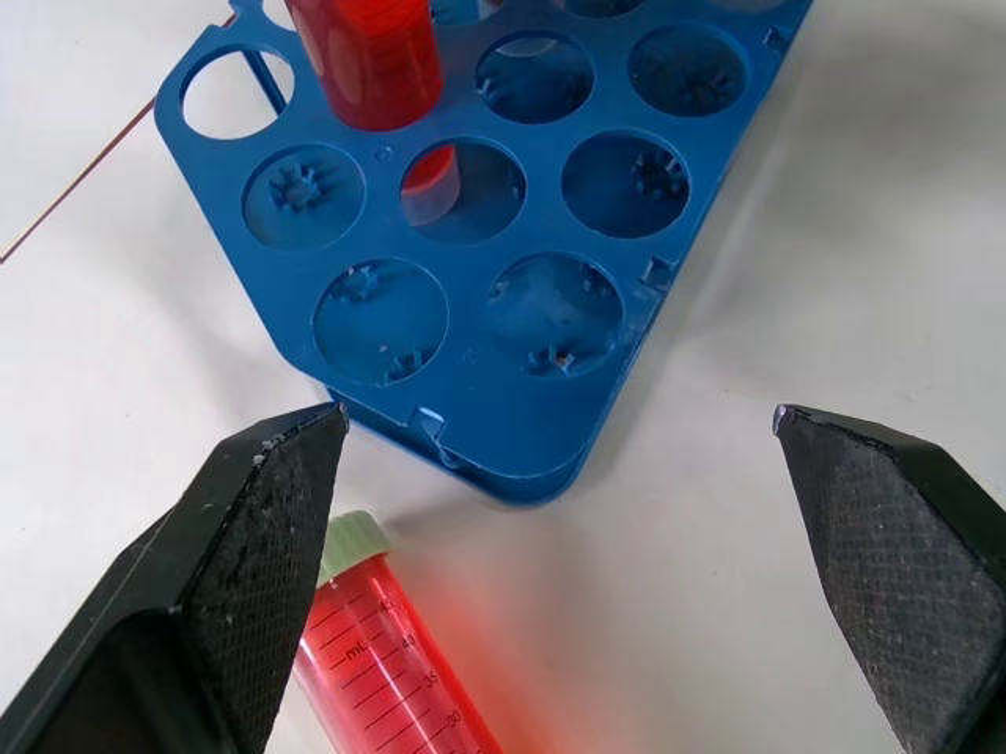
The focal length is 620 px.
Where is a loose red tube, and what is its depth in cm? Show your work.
Position in the image: (385, 654)
Opposite edges: (307, 697), (427, 630)
Size in the image = √((427 - 307)² + (697 - 630)²) = 137 px
True size ≈ 2.7 cm
Distance = focal length × true size / size in the image = 620 × 2.7 / 137 = 12.2 cm
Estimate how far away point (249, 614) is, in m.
0.067
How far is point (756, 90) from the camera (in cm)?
13.9
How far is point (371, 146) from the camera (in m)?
0.136
